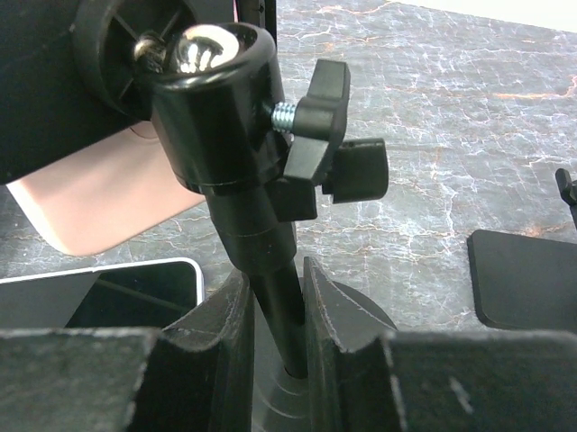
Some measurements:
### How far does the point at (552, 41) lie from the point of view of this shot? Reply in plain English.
Estimated at 41.9 cm.

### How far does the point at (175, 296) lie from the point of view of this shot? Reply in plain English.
Estimated at 21.6 cm.

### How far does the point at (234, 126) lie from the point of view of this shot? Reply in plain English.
Estimated at 6.9 cm.

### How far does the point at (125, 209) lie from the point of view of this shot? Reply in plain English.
Estimated at 10.5 cm.

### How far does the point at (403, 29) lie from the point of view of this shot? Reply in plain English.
Estimated at 42.6 cm.

